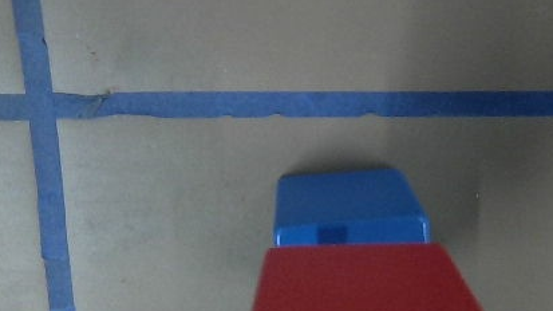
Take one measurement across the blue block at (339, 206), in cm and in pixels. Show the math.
Actual span ≈ 4.8 cm
Edge pixels: (277, 208), (420, 205)
Span in the image = sqrt((420 - 277)^2 + (208 - 205)^2) = 143 px
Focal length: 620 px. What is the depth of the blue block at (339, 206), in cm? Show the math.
Distance = focal length * actual span / span in the image = 620 * 4.8 / 143 = 20.8 cm
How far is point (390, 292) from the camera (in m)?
0.145
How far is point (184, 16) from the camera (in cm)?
22.1
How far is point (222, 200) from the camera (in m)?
0.241
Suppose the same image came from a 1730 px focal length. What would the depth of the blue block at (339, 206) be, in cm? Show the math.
Distance = focal length * actual span / span in the image = 1730 * 4.8 / 143 = 58.1 cm
